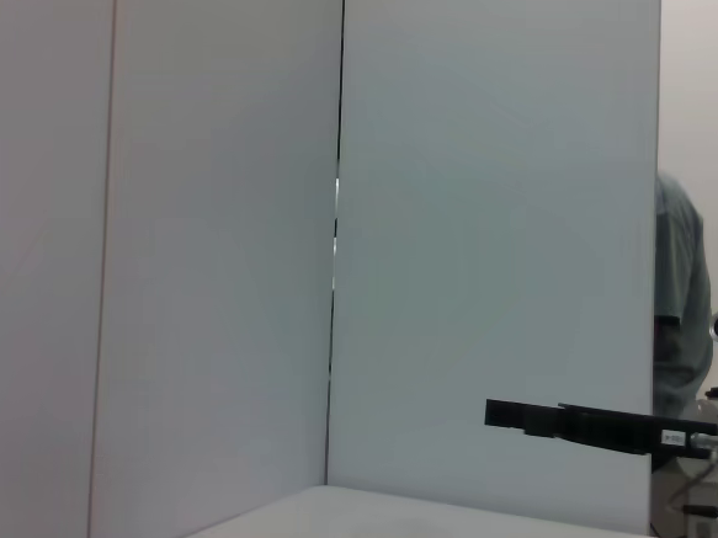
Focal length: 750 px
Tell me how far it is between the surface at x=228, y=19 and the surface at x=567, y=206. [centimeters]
That's roughly 44.1 centimeters.
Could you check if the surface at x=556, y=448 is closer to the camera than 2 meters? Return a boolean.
True
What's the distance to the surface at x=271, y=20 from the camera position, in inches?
It's about 35.4 inches away.
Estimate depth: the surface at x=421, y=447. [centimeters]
Somewhere near 94.2 centimeters.
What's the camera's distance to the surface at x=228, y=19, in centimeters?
The surface at x=228, y=19 sits about 82.3 centimeters away.
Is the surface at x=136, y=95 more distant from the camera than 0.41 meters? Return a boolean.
True
